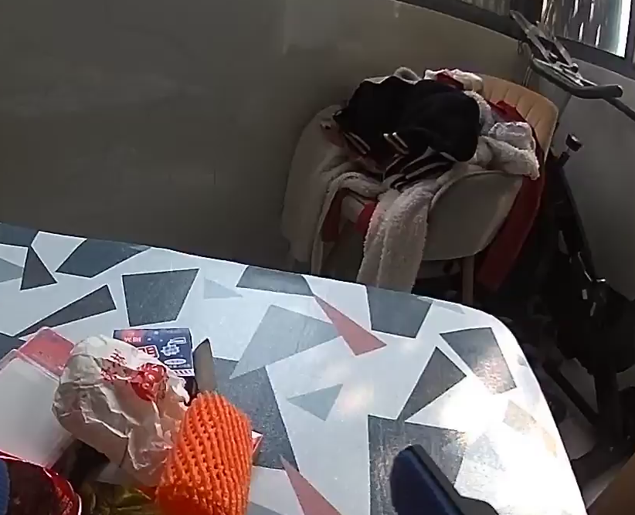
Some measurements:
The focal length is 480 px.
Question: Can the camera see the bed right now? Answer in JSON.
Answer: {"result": false}

Question: Give a pixel on a chair, and its distance along the optical axis in inches. Answer in JSON.
Answer: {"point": [477, 216], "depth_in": 43.5}

